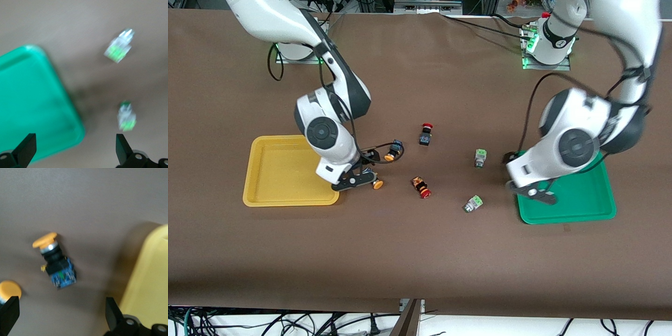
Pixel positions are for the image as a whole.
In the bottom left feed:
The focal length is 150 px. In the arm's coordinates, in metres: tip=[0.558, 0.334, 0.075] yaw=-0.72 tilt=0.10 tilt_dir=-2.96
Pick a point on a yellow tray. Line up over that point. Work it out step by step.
Yellow tray: pixel (164, 280)
Spot straight below the gripper: (67, 282)
Gap right in the picture ≈ 0.150 m
Gap up in the picture ≈ -0.008 m
Picture right, in the arm's axes = (cos(yaw), sin(yaw)) = (cos(-0.72), sin(-0.72)) = (0.752, -0.659)
Picture up, in the arm's axes = (-sin(yaw), cos(yaw)) = (0.659, 0.752)
Move = gap right × picture right + gap up × picture up = 0.150 × (0.752, -0.659) + (-0.008) × (0.659, 0.752) = (0.108, -0.105) m
Goal = tip + move = (0.558, 0.334) + (0.108, -0.105) = (0.666, 0.229) m
Distance to move = √(0.108² + (-0.105)²) = 0.151 m
Lined up before the move (within 0.02 m)? 0.151 ≥ 0.02, so no
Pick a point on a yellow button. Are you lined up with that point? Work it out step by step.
Yellow button: pixel (55, 263)
Spot straight below the gripper: (67, 282)
Gap right in the picture ≈ -0.016 m
Gap up in the picture ≈ 0.029 m
Picture right, in the arm's axes = (cos(yaw), sin(yaw)) = (cos(-0.72), sin(-0.72)) = (0.752, -0.659)
Picture up, in the arm's axes = (-sin(yaw), cos(yaw)) = (0.659, 0.752)
Move = gap right × picture right + gap up × picture up = -0.016 × (0.752, -0.659) + 0.029 × (0.659, 0.752) = (0.007, 0.032) m
Goal = tip + move = (0.558, 0.334) + (0.007, 0.032) = (0.565, 0.366) m
Distance to move = √(0.007² + 0.032²) = 0.033 m
Lined up (within 0.02 m)? 0.033 ≥ 0.02, so no
